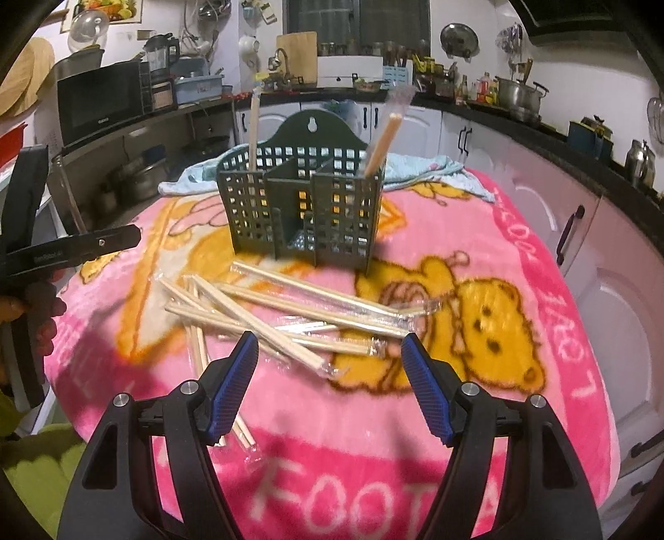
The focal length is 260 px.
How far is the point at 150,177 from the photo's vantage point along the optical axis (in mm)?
823

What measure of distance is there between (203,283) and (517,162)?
73.6 centimetres

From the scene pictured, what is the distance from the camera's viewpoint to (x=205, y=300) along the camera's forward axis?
0.247 meters

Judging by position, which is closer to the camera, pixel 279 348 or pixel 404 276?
pixel 279 348

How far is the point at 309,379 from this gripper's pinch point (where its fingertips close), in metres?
0.072

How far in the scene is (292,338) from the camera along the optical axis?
20.9 cm

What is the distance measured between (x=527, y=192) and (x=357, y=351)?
0.585 m

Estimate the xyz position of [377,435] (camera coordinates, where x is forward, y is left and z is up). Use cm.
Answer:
(14.7, -3.3, -11.1)

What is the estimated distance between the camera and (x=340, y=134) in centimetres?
25.3

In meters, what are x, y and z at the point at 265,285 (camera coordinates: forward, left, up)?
(0.264, 0.067, -0.013)

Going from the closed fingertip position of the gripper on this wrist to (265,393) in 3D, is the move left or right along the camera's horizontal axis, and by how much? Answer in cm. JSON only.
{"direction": "left", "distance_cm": 4.9}

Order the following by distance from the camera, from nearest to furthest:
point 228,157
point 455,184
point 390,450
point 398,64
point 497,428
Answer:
1. point 497,428
2. point 390,450
3. point 228,157
4. point 455,184
5. point 398,64

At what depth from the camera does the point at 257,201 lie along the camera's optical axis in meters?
0.255

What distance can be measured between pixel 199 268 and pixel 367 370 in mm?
231

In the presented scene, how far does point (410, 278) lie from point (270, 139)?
0.234m

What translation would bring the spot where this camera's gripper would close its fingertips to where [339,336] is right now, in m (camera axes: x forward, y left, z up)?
(0.086, -0.008, -0.018)

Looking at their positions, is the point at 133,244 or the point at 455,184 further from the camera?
the point at 455,184

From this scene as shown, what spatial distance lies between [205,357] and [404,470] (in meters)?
0.175

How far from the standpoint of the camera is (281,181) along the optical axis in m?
0.232

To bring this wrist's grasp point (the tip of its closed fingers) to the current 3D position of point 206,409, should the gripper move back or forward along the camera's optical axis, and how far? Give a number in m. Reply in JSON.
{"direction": "back", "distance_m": 0.062}

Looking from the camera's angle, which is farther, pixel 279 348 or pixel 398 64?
pixel 398 64

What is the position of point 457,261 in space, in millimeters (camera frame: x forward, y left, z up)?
(286, -158, 15)

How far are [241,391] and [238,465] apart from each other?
94 mm

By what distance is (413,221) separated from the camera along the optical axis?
1.184ft

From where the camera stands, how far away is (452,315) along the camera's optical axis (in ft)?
0.743

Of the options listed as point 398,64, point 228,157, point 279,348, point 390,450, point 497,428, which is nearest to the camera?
point 497,428

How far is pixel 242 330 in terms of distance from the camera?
205mm
